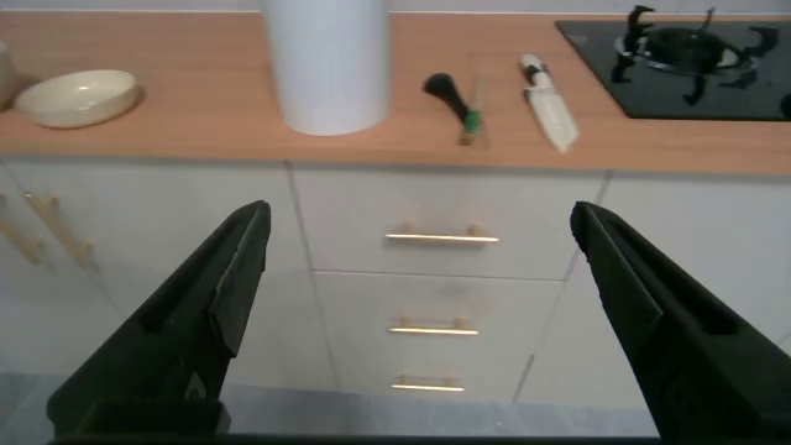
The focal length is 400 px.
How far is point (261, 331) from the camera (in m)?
0.725
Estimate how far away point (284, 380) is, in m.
0.850
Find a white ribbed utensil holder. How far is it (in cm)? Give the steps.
Location: (324, 62)
Opposite edges: (272, 68), (389, 65)
Size in the image = sqrt((389 - 272)**2 + (68 - 65)**2) = 117 px
Physical size ~ 12.9 cm
Distance from the camera = focal length * physical size / size in the image = 400 * 12.9 / 117 = 44.1 cm
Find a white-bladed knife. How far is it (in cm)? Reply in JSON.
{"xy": [548, 105], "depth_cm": 49.0}
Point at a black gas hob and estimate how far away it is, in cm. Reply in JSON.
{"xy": [680, 62], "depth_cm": 57.7}
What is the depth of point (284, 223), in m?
0.529
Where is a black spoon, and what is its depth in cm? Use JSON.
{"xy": [448, 92], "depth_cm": 51.3}
